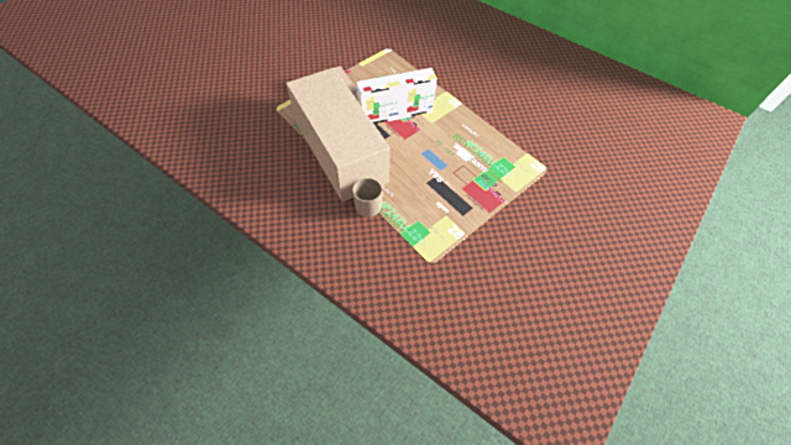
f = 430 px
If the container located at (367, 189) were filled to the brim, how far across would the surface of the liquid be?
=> 47 mm
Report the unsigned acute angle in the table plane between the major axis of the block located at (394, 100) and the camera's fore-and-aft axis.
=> 70°
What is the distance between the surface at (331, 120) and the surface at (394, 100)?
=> 157 mm
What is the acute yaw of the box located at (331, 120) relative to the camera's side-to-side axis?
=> 61°
